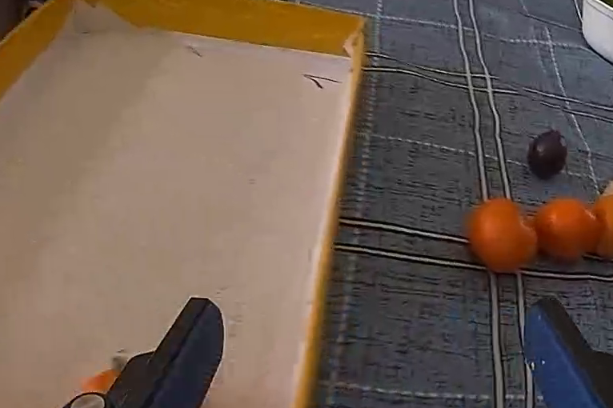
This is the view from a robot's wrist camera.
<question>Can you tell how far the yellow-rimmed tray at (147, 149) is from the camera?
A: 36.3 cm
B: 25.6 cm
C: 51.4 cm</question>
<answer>B</answer>
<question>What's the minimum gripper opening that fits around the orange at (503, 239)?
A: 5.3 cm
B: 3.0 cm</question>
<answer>B</answer>
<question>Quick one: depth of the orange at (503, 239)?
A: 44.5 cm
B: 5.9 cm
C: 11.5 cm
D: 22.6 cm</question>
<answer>D</answer>
